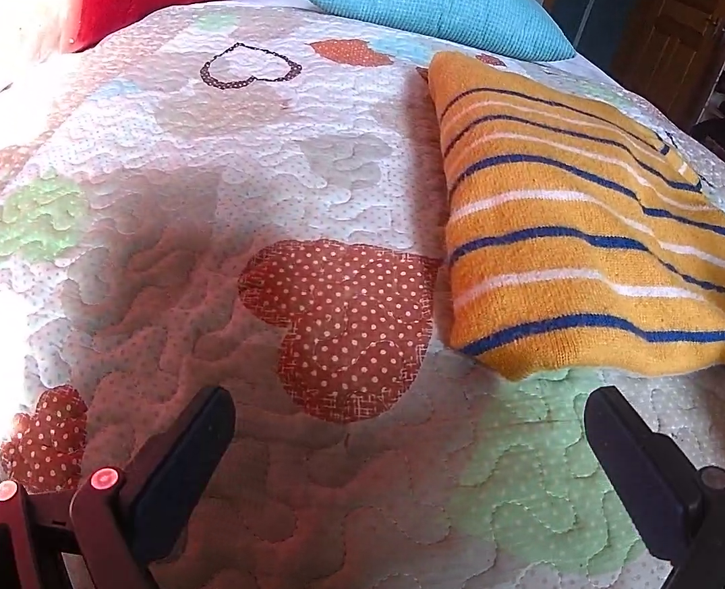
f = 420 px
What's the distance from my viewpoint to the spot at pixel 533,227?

About 160 mm.

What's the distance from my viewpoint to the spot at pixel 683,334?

About 150 mm.

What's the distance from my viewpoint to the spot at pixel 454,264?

About 171 mm.

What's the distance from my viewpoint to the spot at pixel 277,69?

About 364 mm.

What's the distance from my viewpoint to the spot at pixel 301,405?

About 143 mm.

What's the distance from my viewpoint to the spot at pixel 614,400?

About 89 mm.

